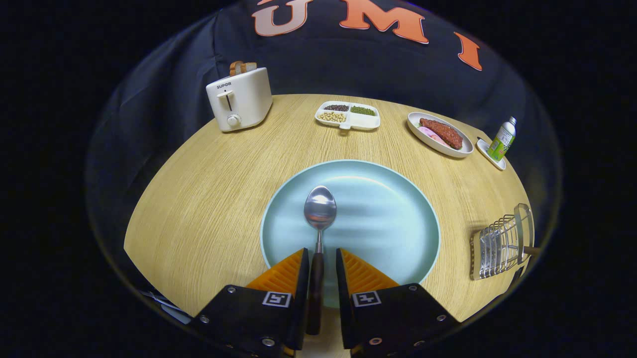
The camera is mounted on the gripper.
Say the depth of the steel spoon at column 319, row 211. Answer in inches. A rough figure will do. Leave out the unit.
7
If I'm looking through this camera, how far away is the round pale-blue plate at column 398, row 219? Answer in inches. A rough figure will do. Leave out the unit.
7
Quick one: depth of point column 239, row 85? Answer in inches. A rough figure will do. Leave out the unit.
10
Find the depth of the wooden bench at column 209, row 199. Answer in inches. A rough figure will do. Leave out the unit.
8
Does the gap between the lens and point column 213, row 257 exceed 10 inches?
No.
